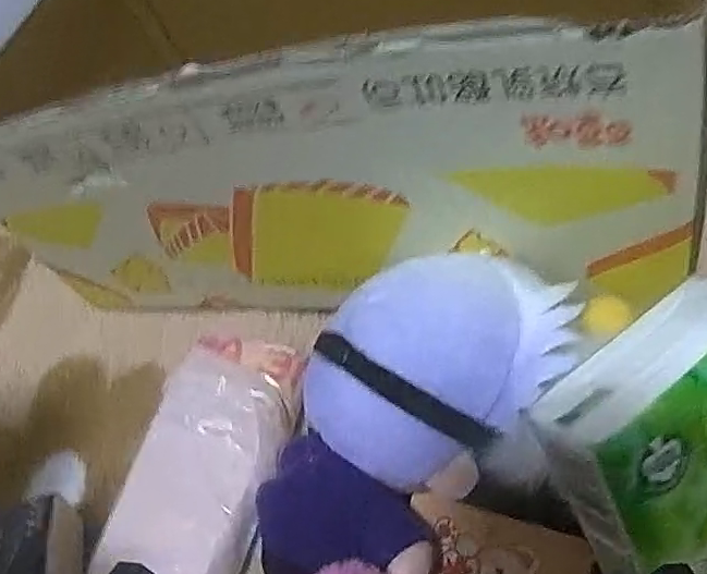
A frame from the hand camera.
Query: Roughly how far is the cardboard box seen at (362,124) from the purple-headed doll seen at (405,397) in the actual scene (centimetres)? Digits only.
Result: 6.5
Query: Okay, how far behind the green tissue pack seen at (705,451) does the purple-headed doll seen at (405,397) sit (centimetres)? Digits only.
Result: 4.4
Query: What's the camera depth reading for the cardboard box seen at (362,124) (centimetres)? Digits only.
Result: 15.8
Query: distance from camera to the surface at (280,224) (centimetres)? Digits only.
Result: 20.4
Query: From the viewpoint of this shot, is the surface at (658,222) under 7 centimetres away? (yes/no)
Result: no
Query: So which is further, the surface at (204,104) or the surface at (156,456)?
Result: surface at (156,456)
